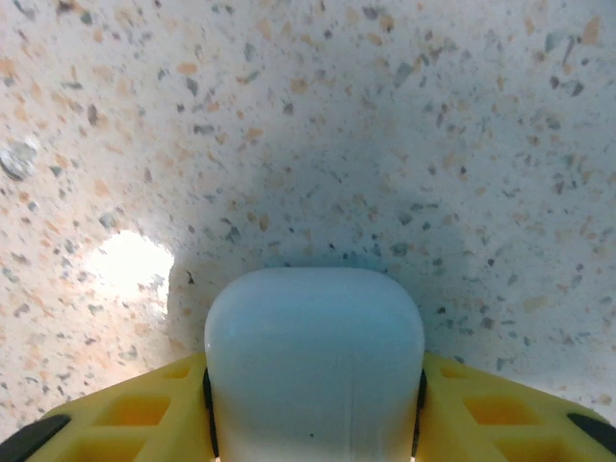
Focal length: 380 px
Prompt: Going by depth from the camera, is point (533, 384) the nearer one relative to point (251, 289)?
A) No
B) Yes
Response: A)

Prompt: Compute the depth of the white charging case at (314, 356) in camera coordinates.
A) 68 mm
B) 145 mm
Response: A)

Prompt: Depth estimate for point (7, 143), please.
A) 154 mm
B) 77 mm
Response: B)

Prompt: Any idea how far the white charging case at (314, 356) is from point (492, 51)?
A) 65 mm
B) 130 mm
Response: A)

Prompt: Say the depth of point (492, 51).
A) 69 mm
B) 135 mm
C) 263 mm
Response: A)

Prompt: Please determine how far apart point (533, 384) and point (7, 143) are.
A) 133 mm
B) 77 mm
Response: A)

